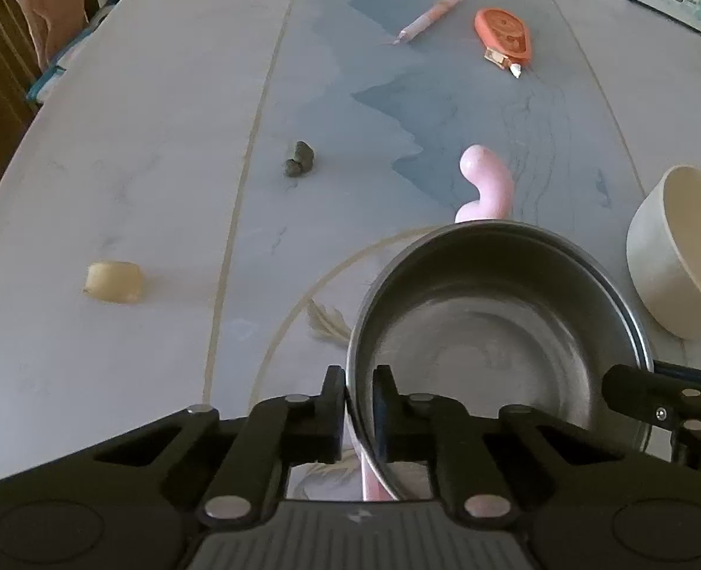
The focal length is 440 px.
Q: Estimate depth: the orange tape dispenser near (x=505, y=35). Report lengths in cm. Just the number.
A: 32.9
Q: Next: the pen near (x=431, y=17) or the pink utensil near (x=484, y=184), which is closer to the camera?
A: pink utensil
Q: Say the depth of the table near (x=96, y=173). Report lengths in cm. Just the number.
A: 25.3
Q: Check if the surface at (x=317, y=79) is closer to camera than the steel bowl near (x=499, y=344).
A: No
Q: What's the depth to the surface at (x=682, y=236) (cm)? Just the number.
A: 25.7
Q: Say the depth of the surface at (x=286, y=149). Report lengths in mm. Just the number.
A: 271
